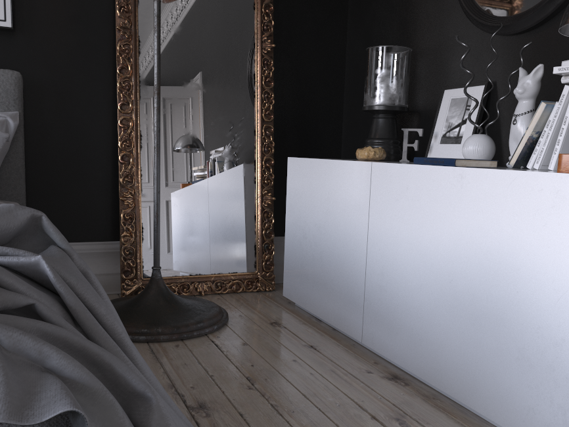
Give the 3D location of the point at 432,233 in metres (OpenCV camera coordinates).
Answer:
(0.56, 0.08, 2.21)

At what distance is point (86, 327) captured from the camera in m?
1.20

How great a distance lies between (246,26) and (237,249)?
1.42 meters

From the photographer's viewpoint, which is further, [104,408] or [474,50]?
[474,50]

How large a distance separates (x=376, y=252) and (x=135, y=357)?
1.43m

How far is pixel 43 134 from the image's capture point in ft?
11.1

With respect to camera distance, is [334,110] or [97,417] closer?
[97,417]

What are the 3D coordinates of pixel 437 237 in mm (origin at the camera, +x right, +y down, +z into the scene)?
(576, 91, 2190)

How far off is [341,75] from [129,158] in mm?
1610

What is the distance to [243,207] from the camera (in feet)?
12.3

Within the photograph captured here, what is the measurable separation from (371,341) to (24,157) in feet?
7.03

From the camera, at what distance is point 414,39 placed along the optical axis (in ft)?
11.2

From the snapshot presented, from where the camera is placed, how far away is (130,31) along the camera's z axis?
3444mm

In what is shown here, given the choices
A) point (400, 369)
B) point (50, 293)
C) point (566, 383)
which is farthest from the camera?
point (400, 369)

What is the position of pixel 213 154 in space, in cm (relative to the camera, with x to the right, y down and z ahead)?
(-44, -37, 367)

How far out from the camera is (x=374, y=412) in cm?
207

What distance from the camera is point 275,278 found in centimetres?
405

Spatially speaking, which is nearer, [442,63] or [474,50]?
[474,50]

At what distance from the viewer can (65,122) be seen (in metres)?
3.44

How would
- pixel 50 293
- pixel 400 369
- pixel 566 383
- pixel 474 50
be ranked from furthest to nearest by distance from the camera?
pixel 474 50, pixel 400 369, pixel 566 383, pixel 50 293

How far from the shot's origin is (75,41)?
3.41 metres

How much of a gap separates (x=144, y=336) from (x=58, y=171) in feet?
4.22

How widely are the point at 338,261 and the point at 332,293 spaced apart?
0.18 m
